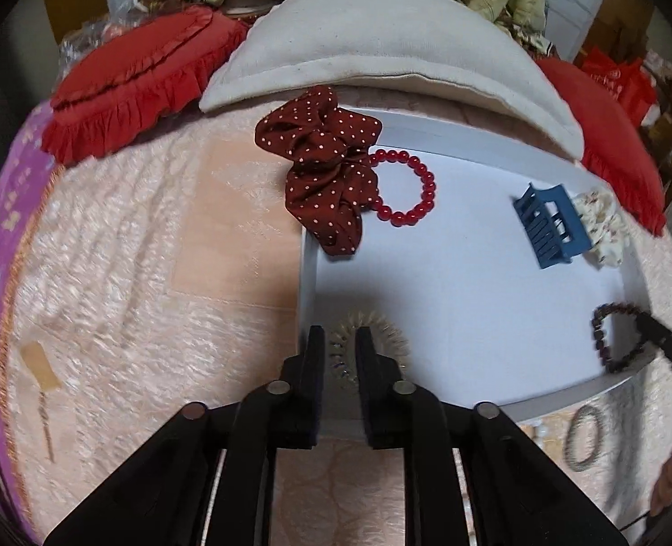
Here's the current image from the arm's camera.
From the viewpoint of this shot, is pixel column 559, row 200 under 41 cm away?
Yes
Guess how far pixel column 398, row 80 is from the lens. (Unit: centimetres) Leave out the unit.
19.2
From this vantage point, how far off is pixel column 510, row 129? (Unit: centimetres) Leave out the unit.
25.0
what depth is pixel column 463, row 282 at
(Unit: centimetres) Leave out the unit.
16.5
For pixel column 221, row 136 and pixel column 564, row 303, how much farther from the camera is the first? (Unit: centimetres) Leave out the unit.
3.6
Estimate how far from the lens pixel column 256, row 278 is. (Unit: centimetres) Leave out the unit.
15.9
